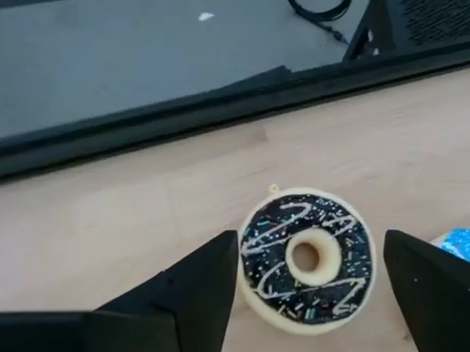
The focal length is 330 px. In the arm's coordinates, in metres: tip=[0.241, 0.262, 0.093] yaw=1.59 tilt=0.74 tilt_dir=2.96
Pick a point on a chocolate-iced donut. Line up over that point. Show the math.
Chocolate-iced donut: pixel (306, 258)
Going straight down, the gripper lands at: (279, 265)
Gap right in the image: about 0.018 m
Gap up in the image: about 0.006 m
Image right, in the arm's axes = (cos(yaw), sin(yaw)) = (cos(1.59), sin(1.59)) = (-0.019, 1.000)
Image up, in the arm's axes = (-sin(yaw), cos(yaw)) = (-1.000, -0.019)
Move = gap right * image right + gap up * image up = 0.018 * (-0.019, 1.000) + 0.006 * (-1.000, -0.019) = (-0.006, 0.018) m
Target = tip + move = (0.241, 0.262) + (-0.006, 0.018) = (0.235, 0.280) m
Length of the move = sqrt((-0.006)^2 + 0.018^2) = 0.019 m
Lined up before the move (within 0.02 m)? 0.019 < 0.02, so yes
